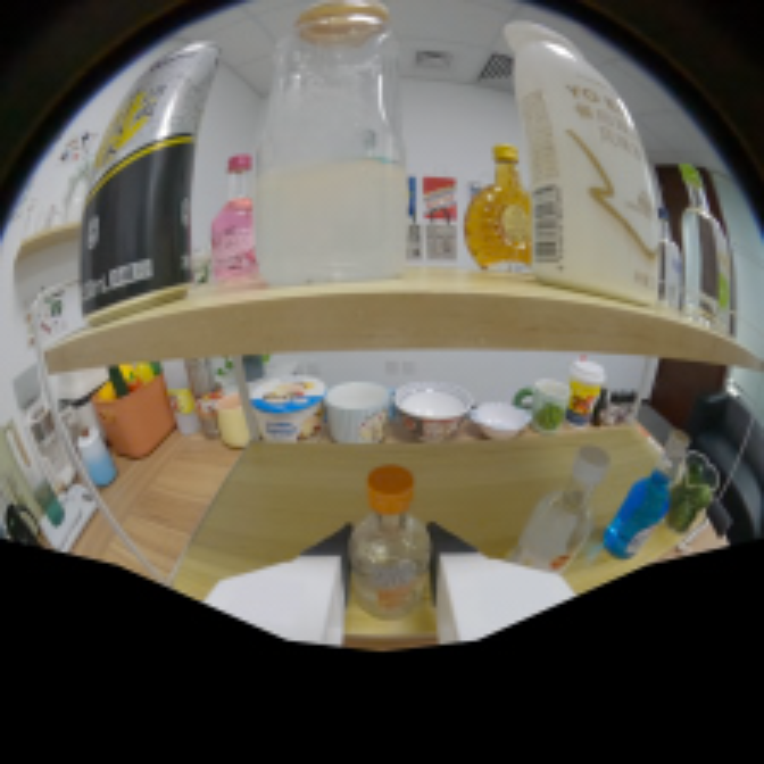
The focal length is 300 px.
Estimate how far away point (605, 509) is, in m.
0.180
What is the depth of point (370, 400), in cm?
56.1
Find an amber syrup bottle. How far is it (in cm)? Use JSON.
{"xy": [499, 213], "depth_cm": 15.3}
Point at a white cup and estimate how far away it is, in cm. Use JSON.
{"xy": [359, 410], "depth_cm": 49.8}
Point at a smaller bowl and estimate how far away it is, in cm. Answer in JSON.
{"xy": [503, 417], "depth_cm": 58.5}
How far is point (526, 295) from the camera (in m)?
0.050
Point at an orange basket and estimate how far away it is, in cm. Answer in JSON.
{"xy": [138, 414], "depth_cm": 45.3}
